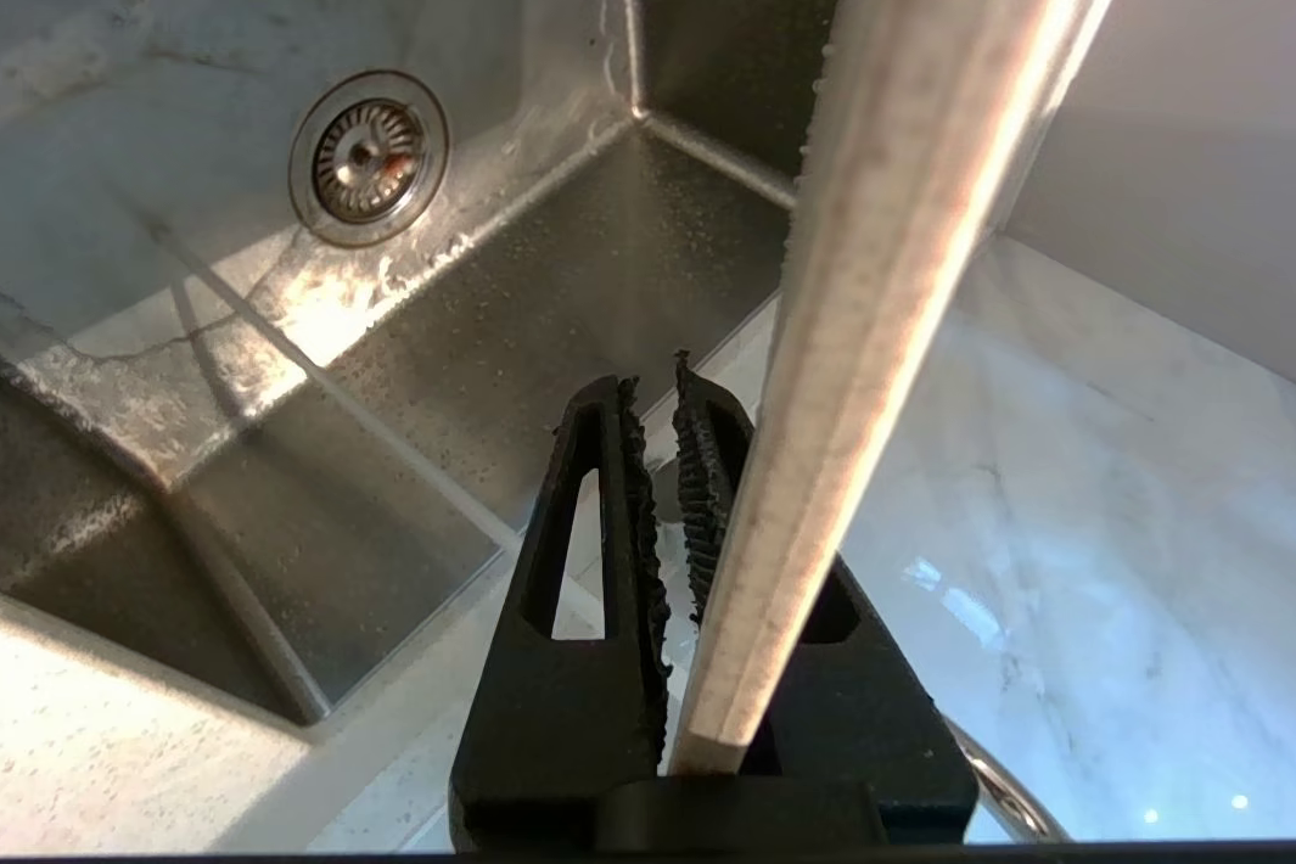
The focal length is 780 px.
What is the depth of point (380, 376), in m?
0.555
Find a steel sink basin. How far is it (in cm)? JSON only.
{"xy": [230, 488], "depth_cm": 52.0}
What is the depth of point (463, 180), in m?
0.561
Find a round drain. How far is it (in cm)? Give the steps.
Location: (370, 147)
Endpoints: (327, 240), (409, 77)
Size in the image = sqrt((409 - 327)^2 + (240 - 77)^2) = 182 px
True size ≈ 11.4 cm
Depth = focal length * true size / size in the image = 780 * 11.4 / 182 = 48.9 cm
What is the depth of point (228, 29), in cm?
39.0
